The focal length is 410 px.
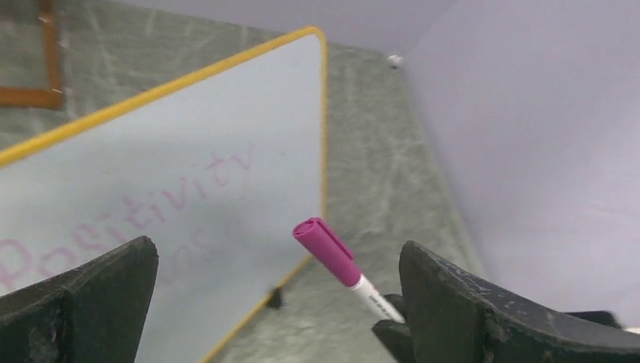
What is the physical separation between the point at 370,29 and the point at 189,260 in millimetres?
636

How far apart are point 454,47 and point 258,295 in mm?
626

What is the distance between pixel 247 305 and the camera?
43.3 cm

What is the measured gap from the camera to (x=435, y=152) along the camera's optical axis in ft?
2.660

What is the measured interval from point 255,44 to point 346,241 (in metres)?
0.367

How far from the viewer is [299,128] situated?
40.6 cm

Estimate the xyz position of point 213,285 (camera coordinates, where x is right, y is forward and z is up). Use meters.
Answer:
(-0.099, 0.370, -0.096)

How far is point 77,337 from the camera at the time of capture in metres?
0.089

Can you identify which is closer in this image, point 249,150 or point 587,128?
point 249,150

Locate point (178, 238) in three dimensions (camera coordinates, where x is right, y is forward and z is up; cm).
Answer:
(-11.0, 31.2, -4.4)

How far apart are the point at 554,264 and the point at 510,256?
71 mm

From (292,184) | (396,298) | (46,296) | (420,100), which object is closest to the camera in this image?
(46,296)

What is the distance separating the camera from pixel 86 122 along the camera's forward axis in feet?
0.727

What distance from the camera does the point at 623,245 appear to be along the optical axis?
59.6 cm

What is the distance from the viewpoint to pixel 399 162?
745 mm

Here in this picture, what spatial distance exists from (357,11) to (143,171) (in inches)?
24.04

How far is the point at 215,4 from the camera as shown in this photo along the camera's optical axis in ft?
2.134

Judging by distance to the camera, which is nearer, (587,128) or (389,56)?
(587,128)

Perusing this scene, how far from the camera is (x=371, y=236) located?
628 mm

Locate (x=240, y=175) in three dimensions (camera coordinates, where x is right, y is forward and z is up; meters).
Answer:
(-0.069, 0.352, 0.005)

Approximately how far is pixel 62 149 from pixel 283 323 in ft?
1.138

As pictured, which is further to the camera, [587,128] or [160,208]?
[587,128]

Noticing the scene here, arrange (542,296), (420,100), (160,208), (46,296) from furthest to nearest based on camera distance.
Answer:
(420,100) > (542,296) > (160,208) > (46,296)
